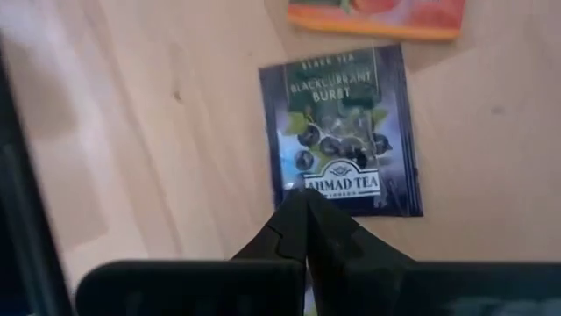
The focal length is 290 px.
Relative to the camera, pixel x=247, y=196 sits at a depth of 0.144 meters.
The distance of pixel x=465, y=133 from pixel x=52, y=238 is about 0.243 meters.
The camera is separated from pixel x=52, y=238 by 0.184 meters.
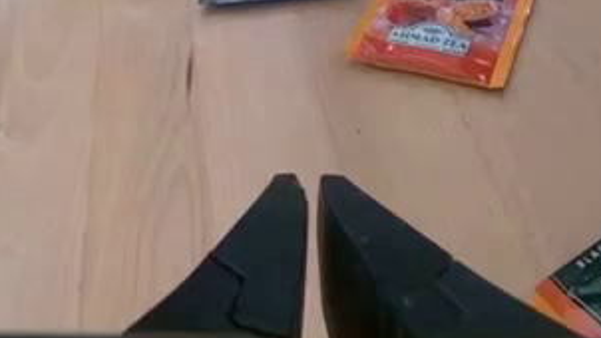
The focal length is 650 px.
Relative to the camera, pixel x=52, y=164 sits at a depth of 0.252 meters.
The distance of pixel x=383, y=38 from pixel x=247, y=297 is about 0.215 meters.
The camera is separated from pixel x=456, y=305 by 0.069 meters.
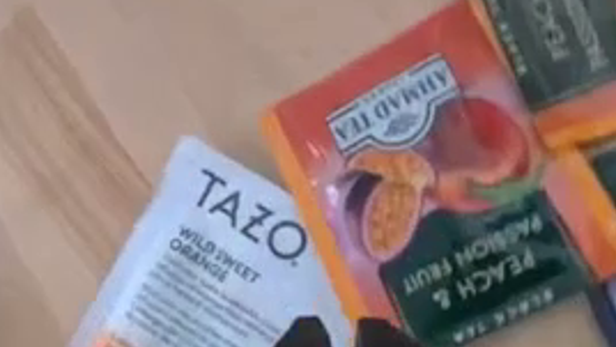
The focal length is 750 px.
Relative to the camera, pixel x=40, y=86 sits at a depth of 0.224 meters.
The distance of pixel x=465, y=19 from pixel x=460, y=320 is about 0.073 meters.
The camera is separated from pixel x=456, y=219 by 0.176 meters.
